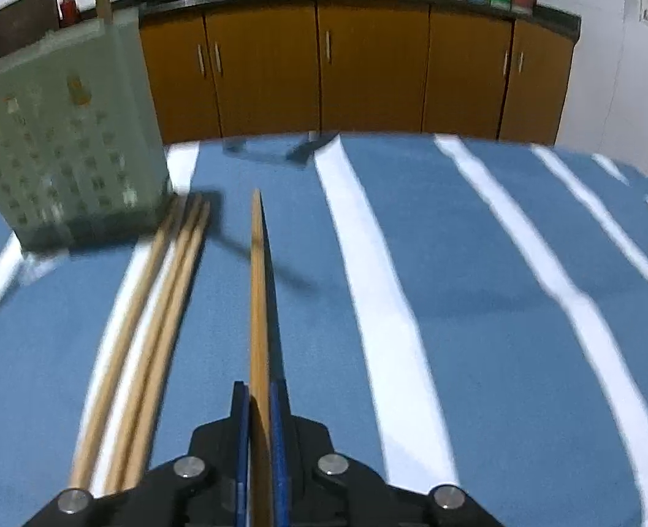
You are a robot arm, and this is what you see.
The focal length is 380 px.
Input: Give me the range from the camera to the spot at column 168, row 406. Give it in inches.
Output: That's 5.9 inches.
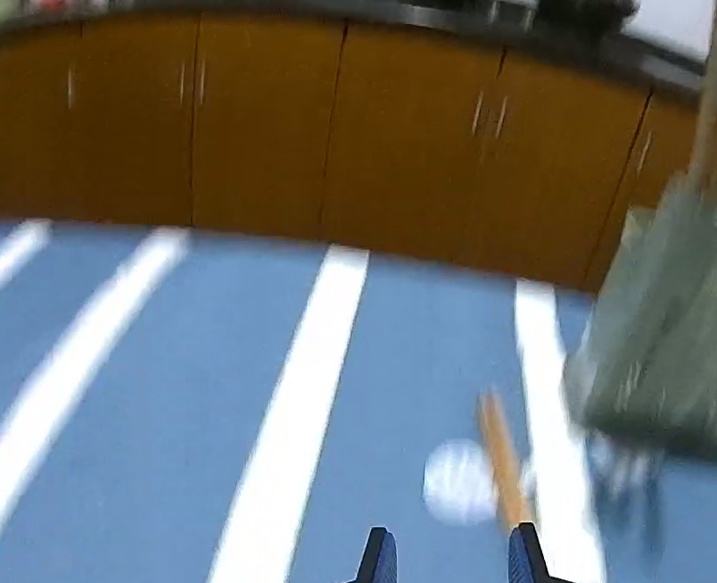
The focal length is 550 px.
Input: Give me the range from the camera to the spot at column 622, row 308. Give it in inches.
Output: That's 9.6 inches.
